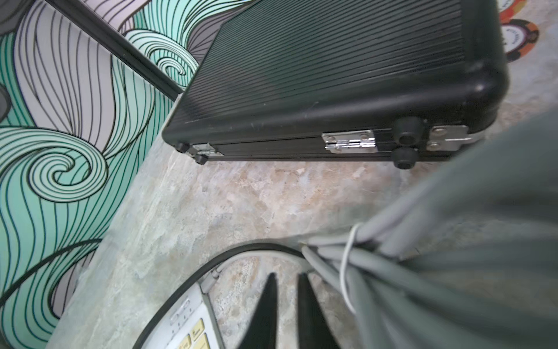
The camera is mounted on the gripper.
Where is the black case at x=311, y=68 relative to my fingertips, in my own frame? Right by 0.019 meters / up by 0.087 meters / forward by 0.099 meters
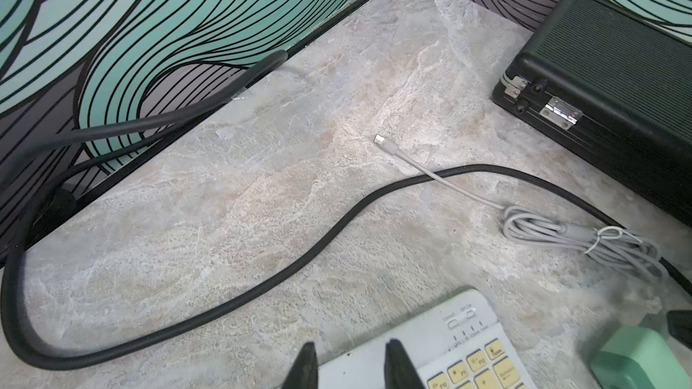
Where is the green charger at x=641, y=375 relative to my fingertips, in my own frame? Right by 0.194 meters / down by 0.110 meters / forward by 0.059 meters
